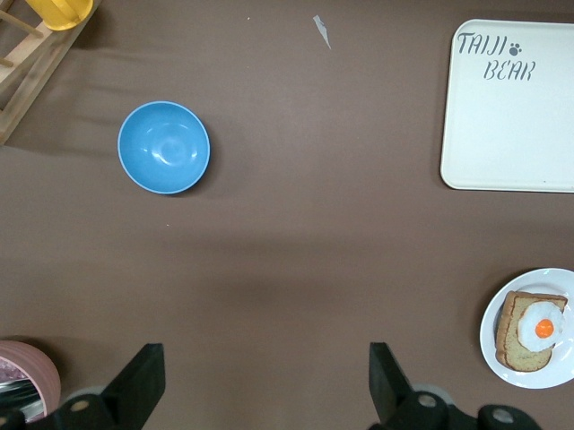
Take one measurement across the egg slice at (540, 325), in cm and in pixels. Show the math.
Physical span: about 8.7 cm
Edge pixels: (529, 349), (551, 303)
Span in the image = sqrt((551 - 529)^2 + (349 - 303)^2) = 51 px
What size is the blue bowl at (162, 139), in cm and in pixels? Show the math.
Physical span: about 13.5 cm
Edge pixels: (163, 101), (163, 193)
Span in the image = 193 - 101 = 92 px
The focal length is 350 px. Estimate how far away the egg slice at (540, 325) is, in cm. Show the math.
Depth = focal length * physical span / span in the image = 350 * 8.7 / 51 = 59.7 cm
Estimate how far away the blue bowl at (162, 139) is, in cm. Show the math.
Depth = focal length * physical span / span in the image = 350 * 13.5 / 92 = 51.4 cm
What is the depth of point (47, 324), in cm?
59.4
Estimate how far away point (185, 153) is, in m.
0.548
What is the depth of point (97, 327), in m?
0.597
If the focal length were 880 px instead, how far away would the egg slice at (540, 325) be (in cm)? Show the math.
Depth = focal length * physical span / span in the image = 880 * 8.7 / 51 = 150.1 cm
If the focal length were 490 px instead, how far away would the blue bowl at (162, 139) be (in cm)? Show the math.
Depth = focal length * physical span / span in the image = 490 * 13.5 / 92 = 71.9 cm
